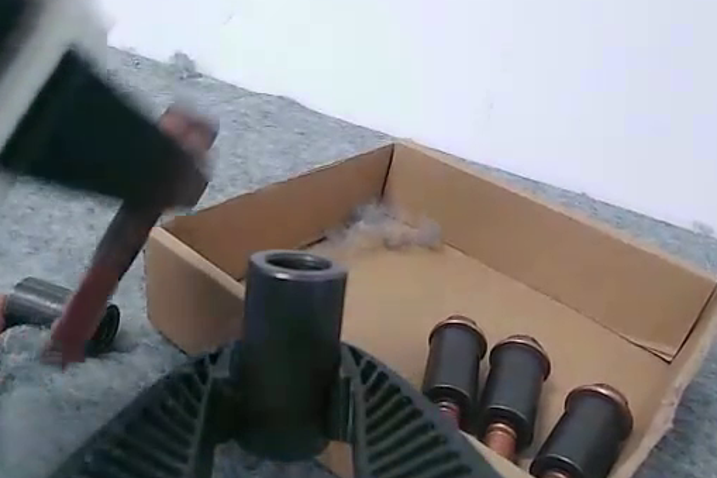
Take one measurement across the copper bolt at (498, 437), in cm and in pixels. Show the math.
True size ≈ 1.1 cm
Edges: (485, 432), (516, 445)
Size in the image = sqrt((516 - 485)^2 + (445 - 432)^2) = 34 px
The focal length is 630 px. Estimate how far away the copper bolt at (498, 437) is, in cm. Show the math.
Distance from the camera = focal length * true size / size in the image = 630 * 1.1 / 34 = 20.4 cm
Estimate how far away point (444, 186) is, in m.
0.34
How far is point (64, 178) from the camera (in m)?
0.12
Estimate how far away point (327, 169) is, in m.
0.32
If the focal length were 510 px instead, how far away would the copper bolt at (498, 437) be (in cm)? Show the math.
Distance from the camera = focal length * true size / size in the image = 510 * 1.1 / 34 = 16.5 cm
